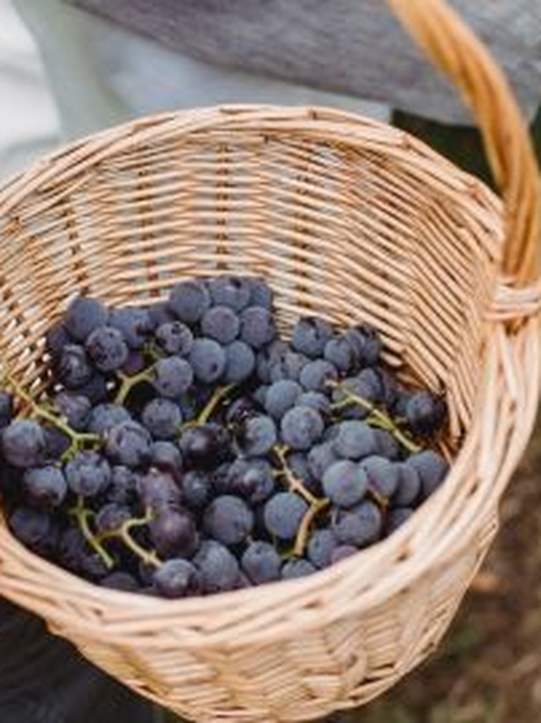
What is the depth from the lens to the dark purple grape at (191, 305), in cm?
109.2
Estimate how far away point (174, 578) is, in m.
0.917
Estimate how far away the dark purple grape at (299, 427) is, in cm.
100.6
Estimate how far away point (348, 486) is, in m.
0.949
